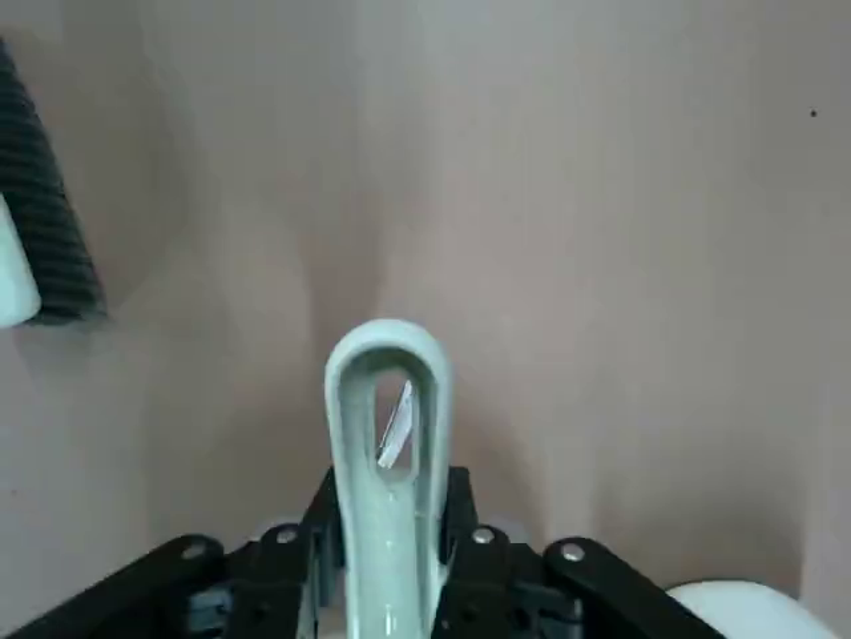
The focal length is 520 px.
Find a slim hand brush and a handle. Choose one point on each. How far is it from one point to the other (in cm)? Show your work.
Slim hand brush: at (43, 216), depth ≈ 24.4 cm
Handle: at (391, 509), depth ≈ 14.1 cm
Difference in the image plane ≈ 20.2 cm
Depth difference = 24.4 - 14.1 = 10.3 cm
Total distance = √(difference in the image plane² + depth difference²) = √(20.2² + 10.3²) = 22.7 cm
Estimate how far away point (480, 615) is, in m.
0.08
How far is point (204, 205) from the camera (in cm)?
26.5
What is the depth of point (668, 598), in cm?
8.9
